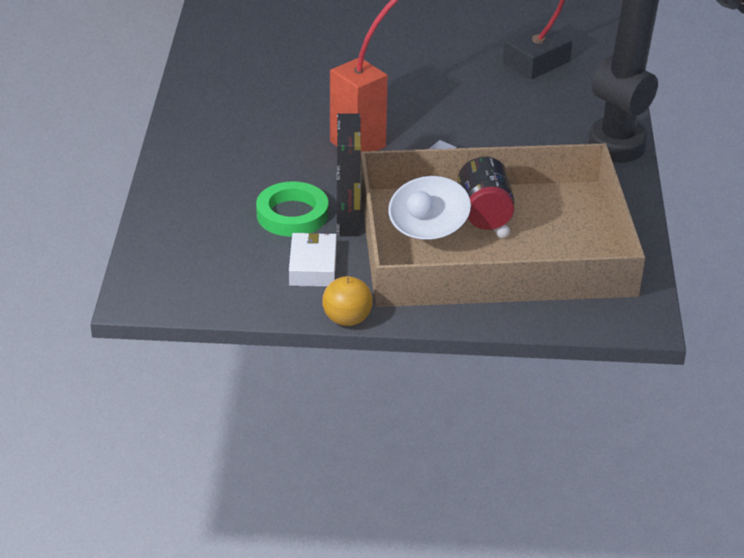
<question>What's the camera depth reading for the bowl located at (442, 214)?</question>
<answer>248 cm</answer>
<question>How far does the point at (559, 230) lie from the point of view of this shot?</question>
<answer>252 cm</answer>
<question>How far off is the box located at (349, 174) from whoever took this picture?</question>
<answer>243 cm</answer>
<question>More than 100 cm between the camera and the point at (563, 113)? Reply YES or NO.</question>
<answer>YES</answer>
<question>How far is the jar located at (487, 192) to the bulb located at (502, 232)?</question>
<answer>8 cm</answer>
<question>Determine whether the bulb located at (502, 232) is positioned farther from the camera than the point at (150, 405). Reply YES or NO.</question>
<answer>NO</answer>
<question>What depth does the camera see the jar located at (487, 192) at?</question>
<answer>244 cm</answer>
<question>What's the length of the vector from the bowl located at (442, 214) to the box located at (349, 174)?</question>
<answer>16 cm</answer>
